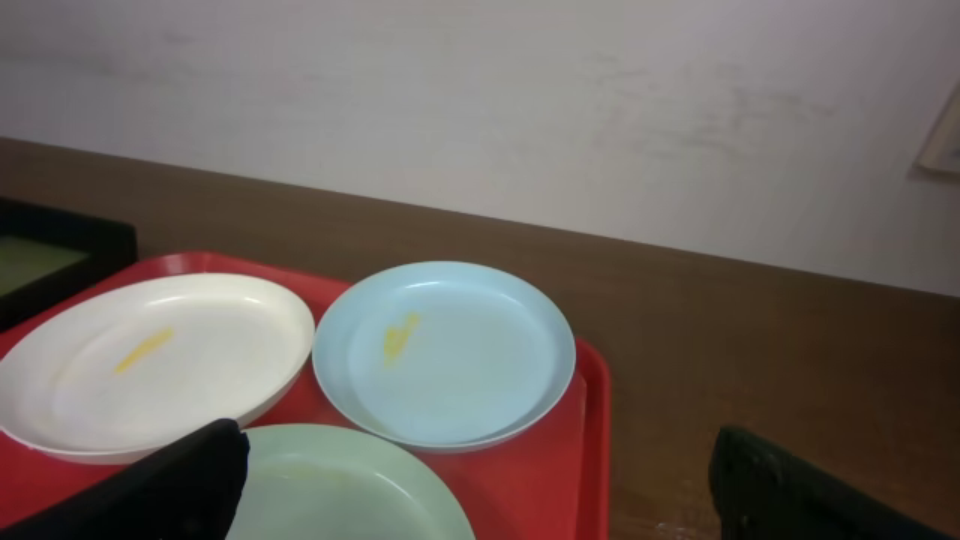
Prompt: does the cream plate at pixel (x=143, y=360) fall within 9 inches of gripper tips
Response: no

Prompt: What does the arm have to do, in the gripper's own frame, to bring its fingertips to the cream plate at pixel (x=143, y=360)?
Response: left 9.2 inches, down 5.0 inches, forward 8.1 inches

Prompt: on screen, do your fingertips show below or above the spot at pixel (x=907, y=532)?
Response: above

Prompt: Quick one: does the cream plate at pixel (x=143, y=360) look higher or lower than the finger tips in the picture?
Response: higher

